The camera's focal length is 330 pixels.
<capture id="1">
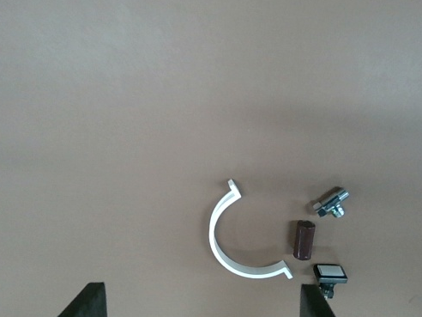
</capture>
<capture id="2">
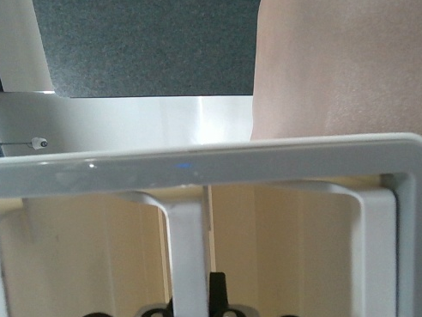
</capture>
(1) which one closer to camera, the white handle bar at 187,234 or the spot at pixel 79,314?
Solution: white handle bar at 187,234
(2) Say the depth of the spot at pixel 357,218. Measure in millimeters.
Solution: 115
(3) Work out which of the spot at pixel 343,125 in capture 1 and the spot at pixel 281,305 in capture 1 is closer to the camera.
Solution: spot at pixel 343,125 in capture 1
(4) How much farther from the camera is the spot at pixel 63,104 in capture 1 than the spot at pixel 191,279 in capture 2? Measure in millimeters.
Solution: 397
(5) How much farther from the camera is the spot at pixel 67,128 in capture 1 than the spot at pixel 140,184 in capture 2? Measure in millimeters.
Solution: 413
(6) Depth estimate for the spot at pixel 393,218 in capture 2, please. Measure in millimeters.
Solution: 109
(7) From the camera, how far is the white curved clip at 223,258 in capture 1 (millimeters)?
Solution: 548
